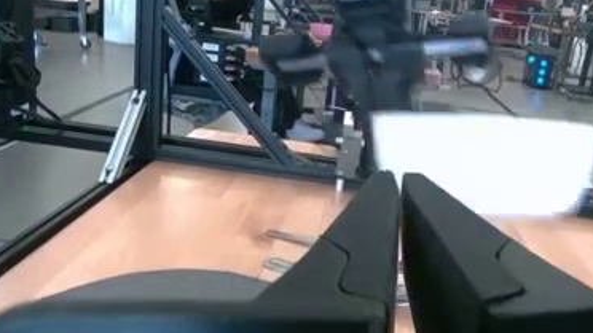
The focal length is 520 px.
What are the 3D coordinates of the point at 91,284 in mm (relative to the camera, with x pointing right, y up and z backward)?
(-189, -108, -512)

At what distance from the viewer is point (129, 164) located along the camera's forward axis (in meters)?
0.809

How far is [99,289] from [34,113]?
1.807 feet

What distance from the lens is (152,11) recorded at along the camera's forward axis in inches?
30.14

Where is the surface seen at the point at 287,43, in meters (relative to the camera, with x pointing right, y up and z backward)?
(-0.006, 0.103, -0.427)

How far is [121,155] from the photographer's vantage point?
2.479ft

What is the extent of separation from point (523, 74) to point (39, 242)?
4714mm

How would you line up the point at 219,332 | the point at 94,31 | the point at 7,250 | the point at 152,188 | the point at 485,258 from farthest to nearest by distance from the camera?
1. the point at 94,31
2. the point at 152,188
3. the point at 7,250
4. the point at 485,258
5. the point at 219,332

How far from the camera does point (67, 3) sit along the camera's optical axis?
4896mm

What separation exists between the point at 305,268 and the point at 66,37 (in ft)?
18.607

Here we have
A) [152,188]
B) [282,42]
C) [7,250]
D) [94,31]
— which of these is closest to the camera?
[282,42]

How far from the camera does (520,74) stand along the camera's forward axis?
454.7 cm

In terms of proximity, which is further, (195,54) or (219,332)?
(195,54)

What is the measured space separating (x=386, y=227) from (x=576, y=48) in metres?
5.255

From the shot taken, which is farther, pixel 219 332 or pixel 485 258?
pixel 485 258

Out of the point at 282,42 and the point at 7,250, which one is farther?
the point at 7,250

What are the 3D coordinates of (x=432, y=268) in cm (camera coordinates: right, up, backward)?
(2.2, -1.6, -8.1)

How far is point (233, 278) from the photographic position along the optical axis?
533 millimetres

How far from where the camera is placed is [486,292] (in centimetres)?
6.0

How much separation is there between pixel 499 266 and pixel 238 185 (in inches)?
28.08

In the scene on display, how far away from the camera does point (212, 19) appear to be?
2454mm

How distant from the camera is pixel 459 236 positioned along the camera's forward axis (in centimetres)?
7.4
